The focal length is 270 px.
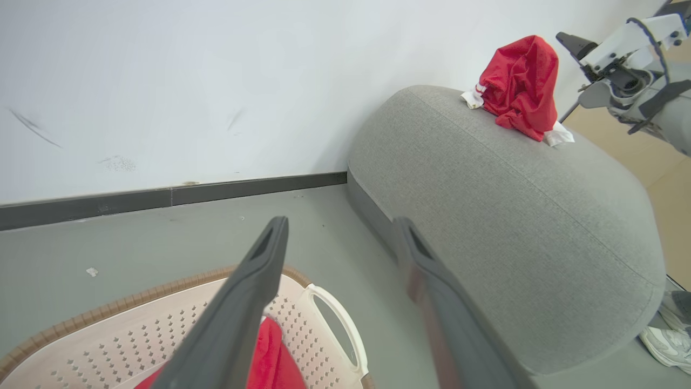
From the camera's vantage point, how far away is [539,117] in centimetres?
39.9

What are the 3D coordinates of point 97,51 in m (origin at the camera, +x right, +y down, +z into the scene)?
(-0.285, -0.159, 0.295)

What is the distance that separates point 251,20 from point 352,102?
260mm

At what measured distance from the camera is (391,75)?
57.0cm

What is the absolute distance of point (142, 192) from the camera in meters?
0.45

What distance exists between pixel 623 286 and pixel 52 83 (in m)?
0.72

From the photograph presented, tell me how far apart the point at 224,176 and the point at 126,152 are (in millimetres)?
165

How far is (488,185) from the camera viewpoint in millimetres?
399

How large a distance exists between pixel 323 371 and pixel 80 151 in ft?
1.43

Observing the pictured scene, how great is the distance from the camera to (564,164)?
406mm

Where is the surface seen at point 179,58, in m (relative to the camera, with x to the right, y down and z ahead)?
(-0.217, -0.172, 0.345)

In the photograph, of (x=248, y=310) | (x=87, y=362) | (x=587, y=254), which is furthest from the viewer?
(x=587, y=254)

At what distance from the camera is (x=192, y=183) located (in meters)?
0.50

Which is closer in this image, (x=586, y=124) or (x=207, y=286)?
(x=207, y=286)

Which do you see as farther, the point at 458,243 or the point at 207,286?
the point at 458,243

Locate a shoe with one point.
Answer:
[666, 341]

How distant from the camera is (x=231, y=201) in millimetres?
565

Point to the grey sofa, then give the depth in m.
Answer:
(512,205), 0.377 m

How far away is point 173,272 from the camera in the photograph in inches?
16.41
